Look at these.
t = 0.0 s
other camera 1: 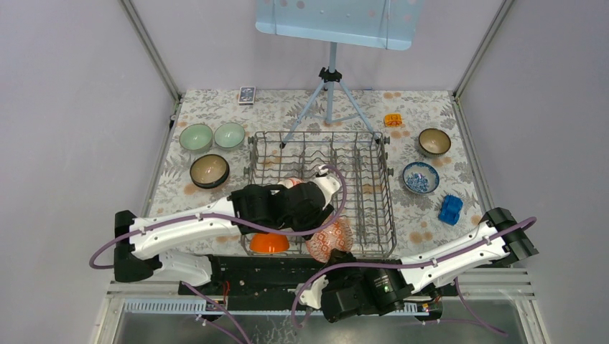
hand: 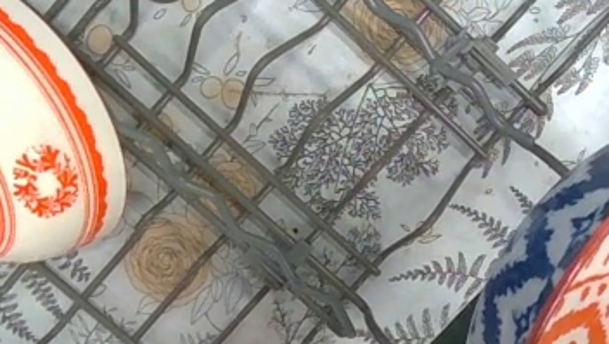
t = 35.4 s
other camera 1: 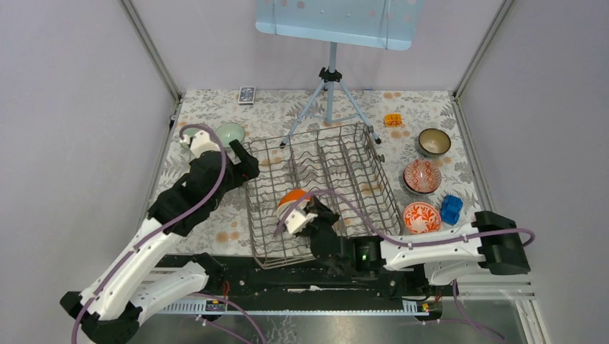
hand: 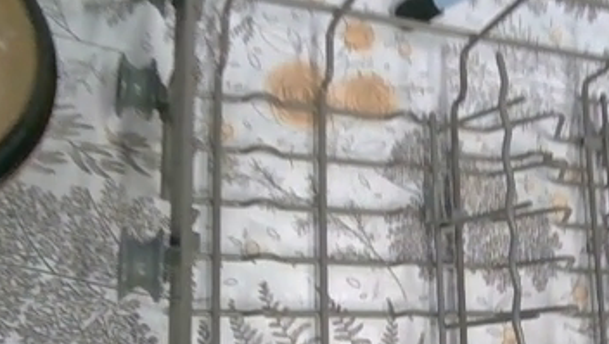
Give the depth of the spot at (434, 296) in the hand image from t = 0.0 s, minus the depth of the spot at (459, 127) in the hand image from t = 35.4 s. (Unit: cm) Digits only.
-12.4
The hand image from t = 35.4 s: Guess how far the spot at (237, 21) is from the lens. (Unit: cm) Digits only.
43.8
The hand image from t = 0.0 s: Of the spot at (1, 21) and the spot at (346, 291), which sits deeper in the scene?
spot at (346, 291)
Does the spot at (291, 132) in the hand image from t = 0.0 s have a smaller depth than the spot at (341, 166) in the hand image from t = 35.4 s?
yes
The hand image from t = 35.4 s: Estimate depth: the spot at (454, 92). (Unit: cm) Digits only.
46.6
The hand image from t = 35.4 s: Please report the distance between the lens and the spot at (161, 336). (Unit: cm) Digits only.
37.8
